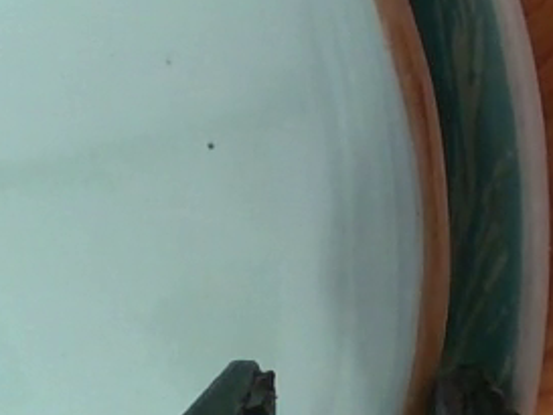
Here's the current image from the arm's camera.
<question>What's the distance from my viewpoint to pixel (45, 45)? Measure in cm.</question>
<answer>In camera coordinates, pixel (45, 45) has a depth of 16.0 cm.</answer>
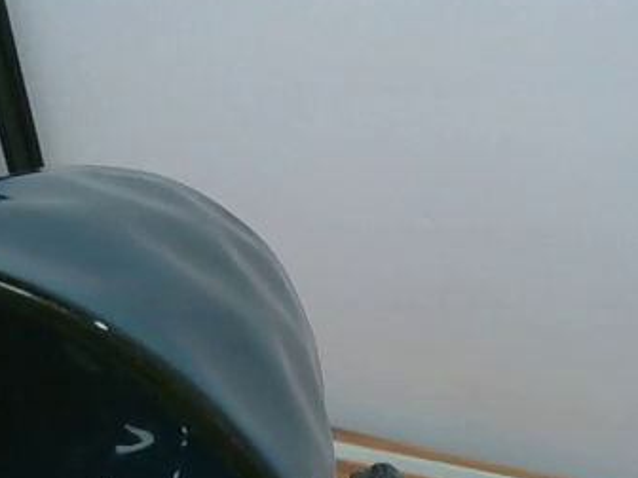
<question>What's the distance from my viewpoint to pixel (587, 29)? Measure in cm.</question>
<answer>In camera coordinates, pixel (587, 29) has a depth of 45.2 cm.</answer>
